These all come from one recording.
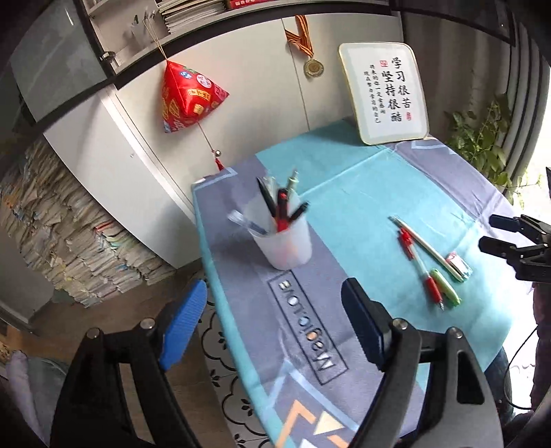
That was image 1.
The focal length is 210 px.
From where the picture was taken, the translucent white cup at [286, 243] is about 24.3 cm away.
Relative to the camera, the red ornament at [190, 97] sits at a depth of 37.7 cm.
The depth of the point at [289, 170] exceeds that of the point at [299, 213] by 19.5 cm.
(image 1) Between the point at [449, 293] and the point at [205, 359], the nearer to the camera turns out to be the point at [449, 293].
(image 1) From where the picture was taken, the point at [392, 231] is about 28.7 cm away.
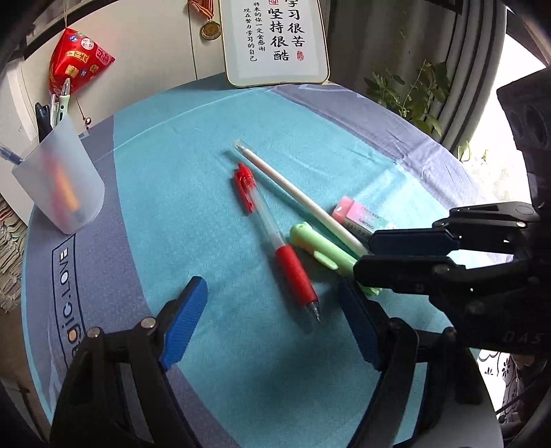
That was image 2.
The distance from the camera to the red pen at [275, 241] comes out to 13.2 cm.
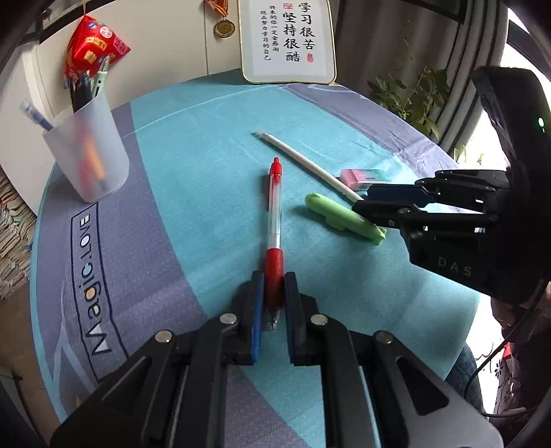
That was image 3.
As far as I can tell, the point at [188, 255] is 13.3 cm from the camera.
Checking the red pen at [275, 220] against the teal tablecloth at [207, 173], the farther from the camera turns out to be the teal tablecloth.
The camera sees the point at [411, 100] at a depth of 44.0 cm.
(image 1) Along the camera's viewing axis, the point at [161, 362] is 5.6 cm out.
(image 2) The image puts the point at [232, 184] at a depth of 16.7 cm.
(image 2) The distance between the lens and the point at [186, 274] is 12.1 cm.
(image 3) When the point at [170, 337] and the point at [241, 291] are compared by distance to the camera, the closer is the point at [170, 337].
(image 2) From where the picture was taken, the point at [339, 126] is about 23.0 cm away.
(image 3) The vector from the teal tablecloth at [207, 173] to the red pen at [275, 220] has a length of 8.3 cm.
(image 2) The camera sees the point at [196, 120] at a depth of 23.3 cm.
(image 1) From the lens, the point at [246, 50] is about 44.0 cm away.
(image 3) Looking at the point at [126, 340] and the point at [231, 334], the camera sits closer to the point at [231, 334].
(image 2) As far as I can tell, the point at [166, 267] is 12.3 cm from the camera.
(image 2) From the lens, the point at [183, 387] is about 8.1 cm away.
